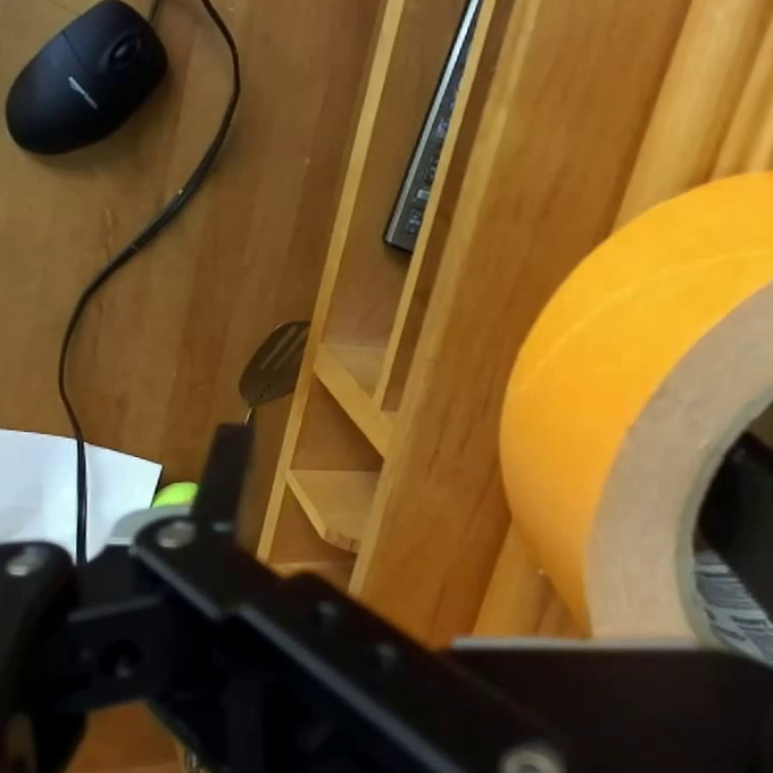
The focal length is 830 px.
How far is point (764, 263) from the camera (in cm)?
13.6
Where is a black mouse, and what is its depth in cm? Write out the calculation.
Pixel: (92, 75)
Edges: (22, 146), (147, 21)
Span in pixels = sqrt((147 - 22)**2 + (146 - 21)**2) = 177 px
Real span ~ 10.7 cm
Depth = focal length * real span / span in pixels = 830 * 10.7 / 177 = 50.2 cm
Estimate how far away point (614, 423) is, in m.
0.143
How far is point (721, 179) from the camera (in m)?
0.184
